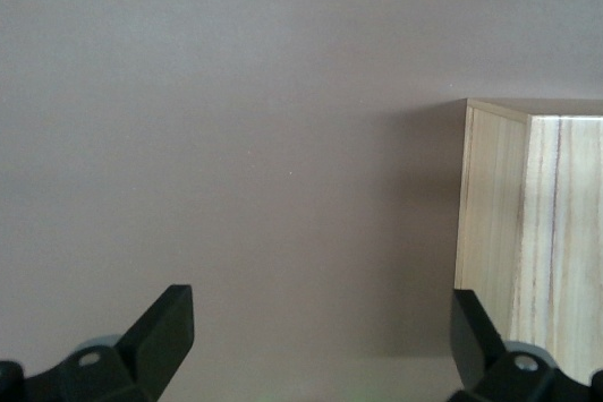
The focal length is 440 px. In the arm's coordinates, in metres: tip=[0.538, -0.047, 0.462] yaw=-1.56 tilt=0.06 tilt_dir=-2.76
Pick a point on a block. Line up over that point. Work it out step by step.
Block: at (585, 225)
Where the gripper would land: (336, 145)
Offset right in the image ≈ 0.249 m
Offset up in the image ≈ -0.059 m
Image right, in the arm's axes = (cos(yaw), sin(yaw)) = (cos(-1.56), sin(-1.56)) = (0.011, -1.000)
Image up, in the arm's axes = (-sin(yaw), cos(yaw)) = (1.000, 0.011)
Move = offset right × image right + offset up × image up = 0.249 × (0.011, -1.000) + (-0.059) × (1.000, 0.011) = (-0.056, -0.250) m
Target = tip + move = (0.538, -0.047) + (-0.056, -0.250) = (0.482, -0.297) m
Length of the move = √((-0.056)² + (-0.250)²) = 0.256 m
Already lined up (within 0.02 m)? 0.256 ≥ 0.02, so no
